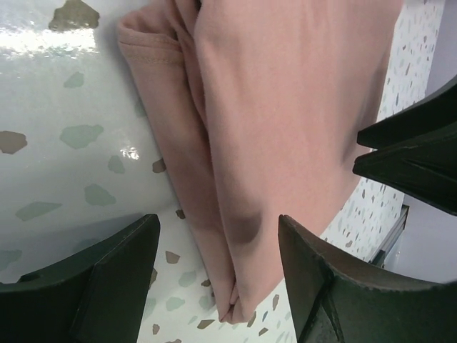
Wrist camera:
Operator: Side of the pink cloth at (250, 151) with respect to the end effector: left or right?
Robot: right
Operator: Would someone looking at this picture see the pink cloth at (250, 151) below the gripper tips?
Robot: no
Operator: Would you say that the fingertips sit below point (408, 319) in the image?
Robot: no
